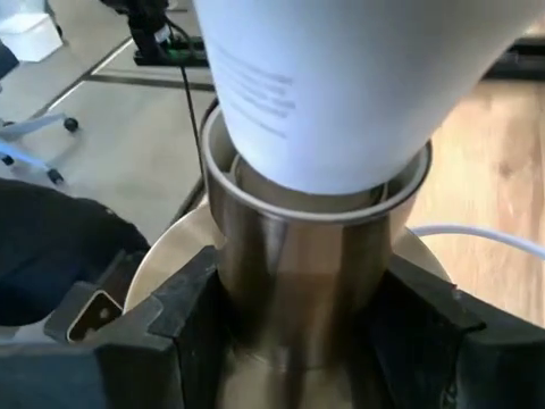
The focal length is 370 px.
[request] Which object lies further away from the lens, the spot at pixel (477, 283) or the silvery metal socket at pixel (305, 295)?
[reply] The spot at pixel (477, 283), it's more distant.
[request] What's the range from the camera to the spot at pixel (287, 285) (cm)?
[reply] Close to 6.9 centimeters.
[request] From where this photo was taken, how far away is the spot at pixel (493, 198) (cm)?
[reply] Around 33.7 centimeters.
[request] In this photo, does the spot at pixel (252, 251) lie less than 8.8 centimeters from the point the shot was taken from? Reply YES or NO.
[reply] YES
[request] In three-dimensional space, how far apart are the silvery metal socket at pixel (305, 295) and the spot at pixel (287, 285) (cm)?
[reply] Looks like 0.4 centimeters.
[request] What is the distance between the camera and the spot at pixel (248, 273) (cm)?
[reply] Approximately 7.2 centimeters.
